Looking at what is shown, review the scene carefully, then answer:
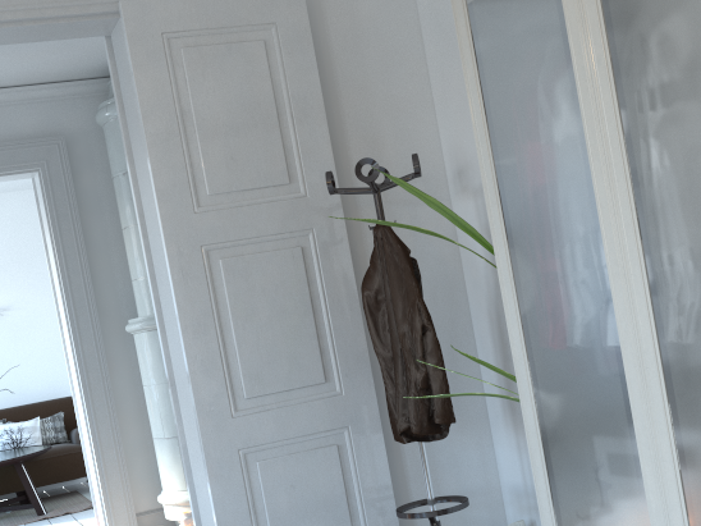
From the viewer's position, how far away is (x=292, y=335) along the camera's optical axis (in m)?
4.00

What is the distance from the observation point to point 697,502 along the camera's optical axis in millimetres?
4106

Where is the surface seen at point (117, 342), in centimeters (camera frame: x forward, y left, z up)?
(686, 142, -48)

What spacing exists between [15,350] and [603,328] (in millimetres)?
7173

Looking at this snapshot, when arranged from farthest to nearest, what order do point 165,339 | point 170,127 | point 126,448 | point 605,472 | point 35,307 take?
point 35,307 > point 126,448 > point 605,472 > point 165,339 > point 170,127

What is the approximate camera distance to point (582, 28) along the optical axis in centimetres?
215

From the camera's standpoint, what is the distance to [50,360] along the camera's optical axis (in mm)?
10567

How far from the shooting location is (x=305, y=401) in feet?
13.1

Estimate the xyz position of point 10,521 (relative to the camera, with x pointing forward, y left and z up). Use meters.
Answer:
(8.70, 2.67, -2.03)

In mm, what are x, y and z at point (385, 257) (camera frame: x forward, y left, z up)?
(3789, -116, 15)

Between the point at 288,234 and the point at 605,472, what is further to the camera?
the point at 605,472

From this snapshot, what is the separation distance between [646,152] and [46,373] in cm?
746

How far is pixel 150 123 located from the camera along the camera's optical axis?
3.90 m

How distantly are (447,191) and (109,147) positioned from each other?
2930mm

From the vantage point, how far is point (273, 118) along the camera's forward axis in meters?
4.06

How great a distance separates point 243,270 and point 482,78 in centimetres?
221

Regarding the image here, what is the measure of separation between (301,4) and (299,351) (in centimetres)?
124

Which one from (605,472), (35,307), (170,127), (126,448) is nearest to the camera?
(170,127)

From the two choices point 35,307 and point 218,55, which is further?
point 35,307

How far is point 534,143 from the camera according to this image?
506 cm

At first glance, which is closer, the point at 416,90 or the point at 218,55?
the point at 218,55

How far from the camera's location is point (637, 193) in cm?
466

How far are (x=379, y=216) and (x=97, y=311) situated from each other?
3.41 metres
